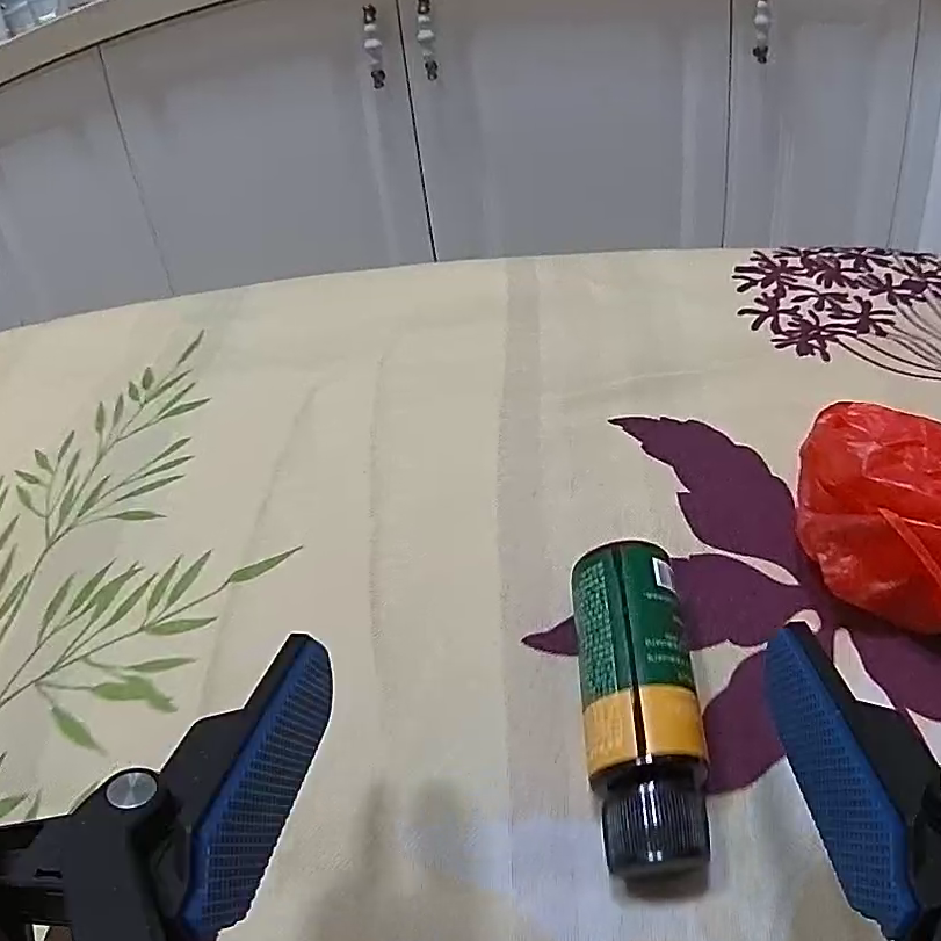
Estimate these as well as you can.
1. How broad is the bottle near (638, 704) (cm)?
2.3 centimeters
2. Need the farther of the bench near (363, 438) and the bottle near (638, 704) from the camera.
The bench
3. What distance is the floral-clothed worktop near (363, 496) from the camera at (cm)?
20.2 centimeters
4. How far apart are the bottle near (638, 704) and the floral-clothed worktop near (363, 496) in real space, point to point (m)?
0.108 meters
